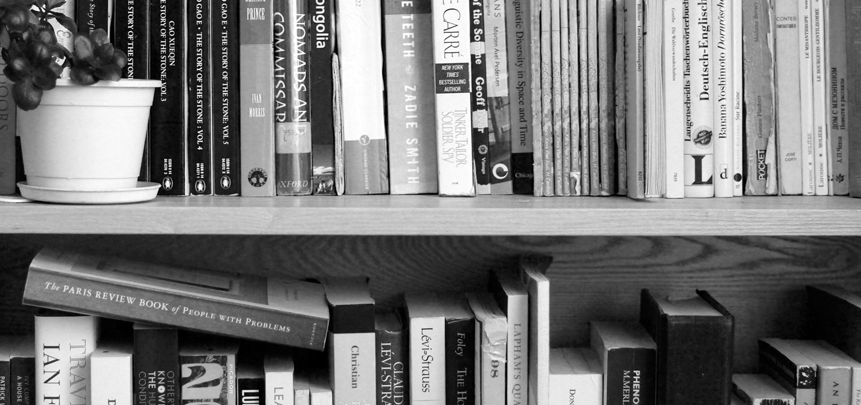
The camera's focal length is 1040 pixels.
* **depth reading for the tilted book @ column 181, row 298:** 30 inches
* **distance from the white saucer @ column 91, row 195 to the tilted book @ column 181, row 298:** 4 inches
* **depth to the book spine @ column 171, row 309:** 30 inches
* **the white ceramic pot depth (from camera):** 28 inches
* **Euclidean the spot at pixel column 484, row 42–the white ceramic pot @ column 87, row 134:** 12 inches
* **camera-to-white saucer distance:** 28 inches
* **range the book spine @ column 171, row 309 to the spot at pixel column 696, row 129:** 16 inches
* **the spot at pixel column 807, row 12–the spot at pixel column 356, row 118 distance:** 14 inches
